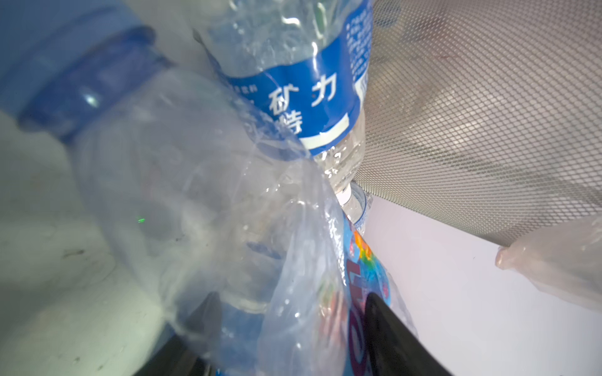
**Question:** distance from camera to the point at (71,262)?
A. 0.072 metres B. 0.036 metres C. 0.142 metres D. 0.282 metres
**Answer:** A

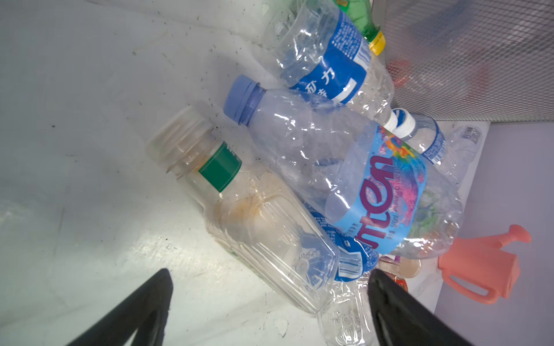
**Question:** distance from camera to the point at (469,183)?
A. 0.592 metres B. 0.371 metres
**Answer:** A

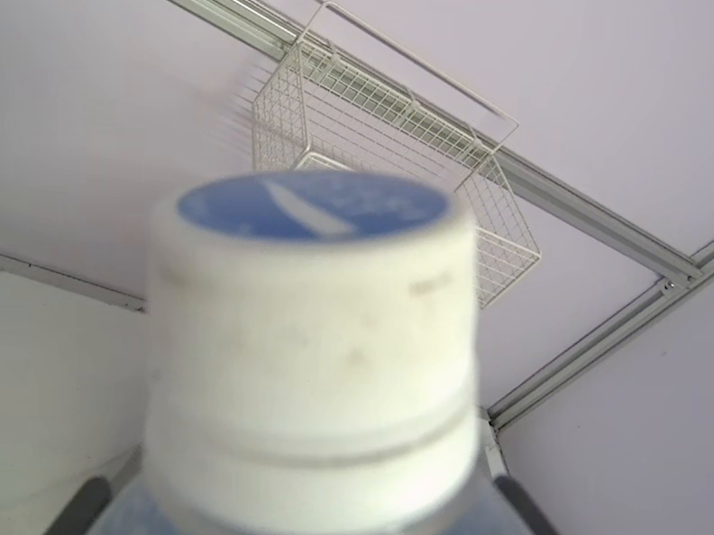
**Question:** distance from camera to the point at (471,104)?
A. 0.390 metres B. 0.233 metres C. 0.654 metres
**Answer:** C

